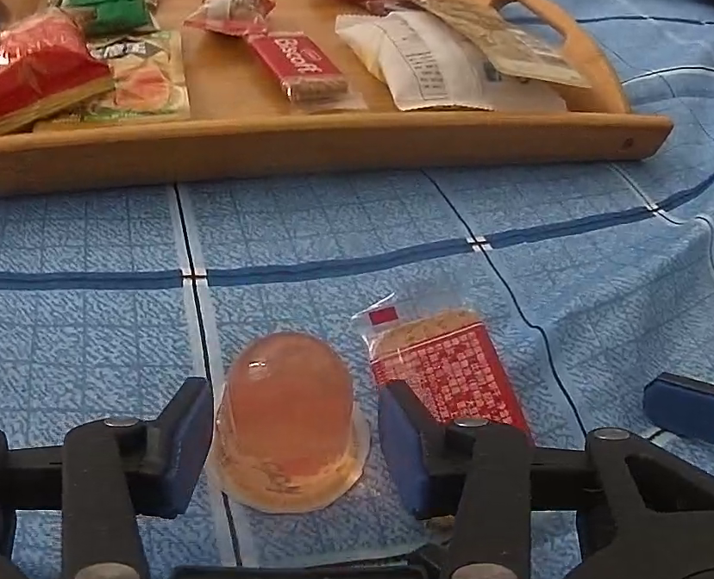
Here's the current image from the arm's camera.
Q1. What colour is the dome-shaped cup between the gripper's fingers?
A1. The dome-shaped cup is a translucent pinkish orange.

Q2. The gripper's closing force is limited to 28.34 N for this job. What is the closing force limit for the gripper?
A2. 28.34 N

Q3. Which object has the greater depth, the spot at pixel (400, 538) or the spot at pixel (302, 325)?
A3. The spot at pixel (302, 325).

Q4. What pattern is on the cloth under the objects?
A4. Checks formed by crossing lines

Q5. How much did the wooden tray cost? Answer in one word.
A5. Unknown

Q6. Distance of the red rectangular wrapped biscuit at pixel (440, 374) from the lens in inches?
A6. Roughly 7.4 in.

